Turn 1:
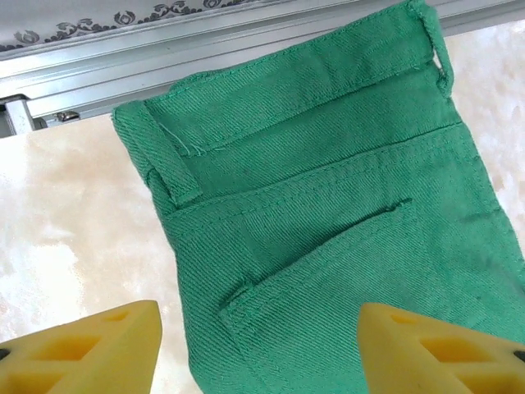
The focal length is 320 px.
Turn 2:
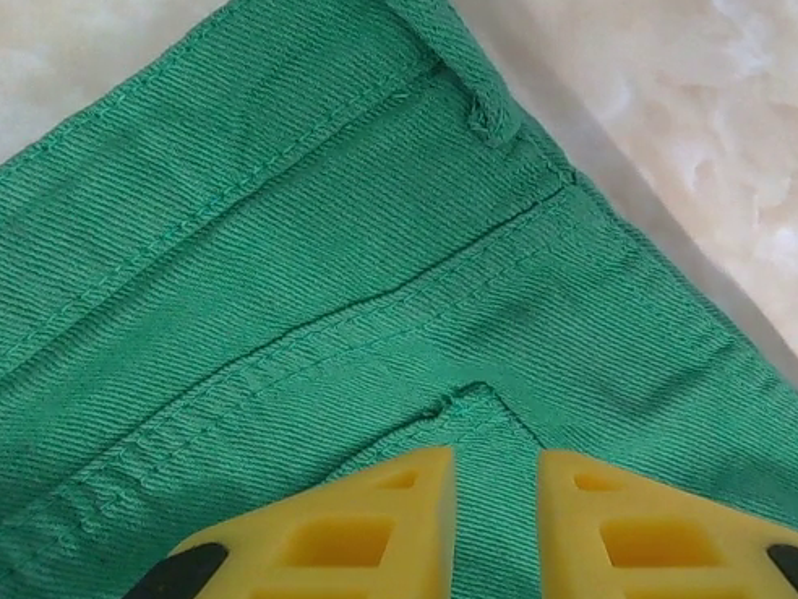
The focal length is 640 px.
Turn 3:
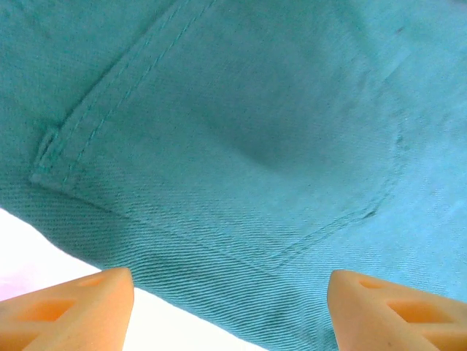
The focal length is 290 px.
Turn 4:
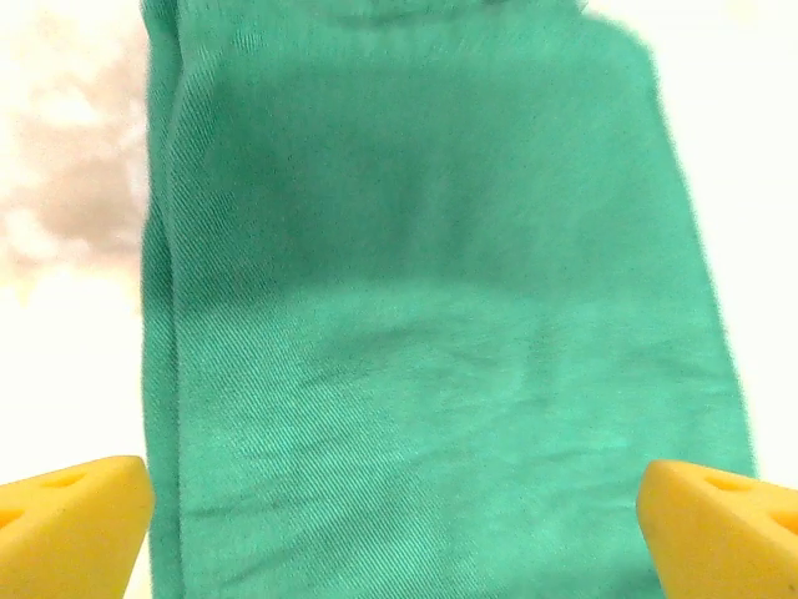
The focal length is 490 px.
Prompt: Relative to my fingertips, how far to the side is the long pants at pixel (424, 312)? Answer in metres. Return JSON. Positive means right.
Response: {"right_m": 0.013}

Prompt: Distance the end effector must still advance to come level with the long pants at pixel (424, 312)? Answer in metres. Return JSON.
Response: {"estimate_m": 0.117}

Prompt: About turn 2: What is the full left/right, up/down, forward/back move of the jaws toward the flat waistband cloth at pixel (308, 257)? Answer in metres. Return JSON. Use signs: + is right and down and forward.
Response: {"right_m": -0.045, "down_m": -0.003, "forward_m": 0.066}

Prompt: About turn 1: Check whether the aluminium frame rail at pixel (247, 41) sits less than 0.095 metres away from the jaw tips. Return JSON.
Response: {"estimate": false}

